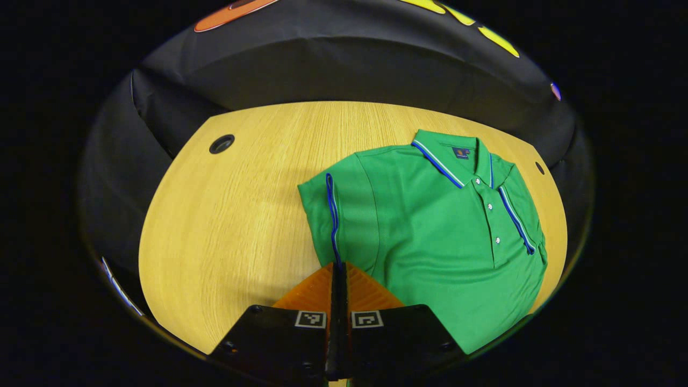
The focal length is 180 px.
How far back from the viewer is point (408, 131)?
25.7 centimetres

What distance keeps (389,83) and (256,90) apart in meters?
0.276

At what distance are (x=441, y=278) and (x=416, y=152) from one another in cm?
18.6

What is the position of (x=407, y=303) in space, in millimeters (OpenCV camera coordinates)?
(60, 111, 122)

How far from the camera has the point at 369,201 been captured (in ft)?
0.597

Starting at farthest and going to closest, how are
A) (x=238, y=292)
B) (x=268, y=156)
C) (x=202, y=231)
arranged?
1. (x=268, y=156)
2. (x=202, y=231)
3. (x=238, y=292)

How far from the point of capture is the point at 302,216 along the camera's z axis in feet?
0.572

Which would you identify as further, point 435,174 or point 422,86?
point 422,86

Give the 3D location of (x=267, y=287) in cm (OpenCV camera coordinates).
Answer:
(-7.2, 9.6, 13.2)

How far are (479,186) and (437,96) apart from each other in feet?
0.790

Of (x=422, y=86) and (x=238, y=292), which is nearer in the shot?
(x=238, y=292)

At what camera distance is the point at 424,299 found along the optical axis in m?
0.122

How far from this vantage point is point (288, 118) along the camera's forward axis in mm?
274

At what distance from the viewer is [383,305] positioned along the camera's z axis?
0.259 feet

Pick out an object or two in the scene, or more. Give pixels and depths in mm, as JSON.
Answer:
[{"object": "sleeve", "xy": [332, 215], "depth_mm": 170}, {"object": "wooden table", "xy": [236, 215], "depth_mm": 172}]

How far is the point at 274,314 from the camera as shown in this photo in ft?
0.198

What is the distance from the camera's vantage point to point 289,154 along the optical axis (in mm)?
223

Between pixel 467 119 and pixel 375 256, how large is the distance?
430 mm
